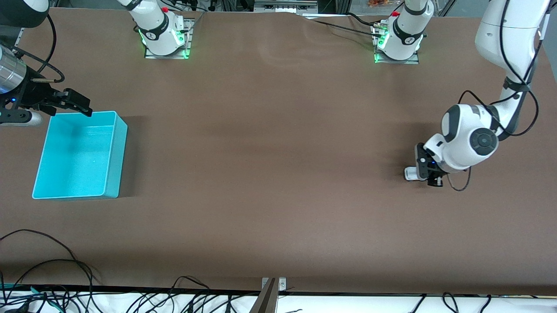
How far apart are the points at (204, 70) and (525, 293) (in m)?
1.450
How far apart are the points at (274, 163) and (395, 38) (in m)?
0.721
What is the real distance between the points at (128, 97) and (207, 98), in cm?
33.4
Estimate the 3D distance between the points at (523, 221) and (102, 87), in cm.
173.0
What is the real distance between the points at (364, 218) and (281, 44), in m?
0.812
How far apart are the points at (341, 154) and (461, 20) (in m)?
0.892
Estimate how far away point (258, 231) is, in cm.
101.6
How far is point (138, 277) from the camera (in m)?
0.965
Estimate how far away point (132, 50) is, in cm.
125.6
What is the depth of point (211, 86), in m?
1.205
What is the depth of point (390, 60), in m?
1.246
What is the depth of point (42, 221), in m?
1.032
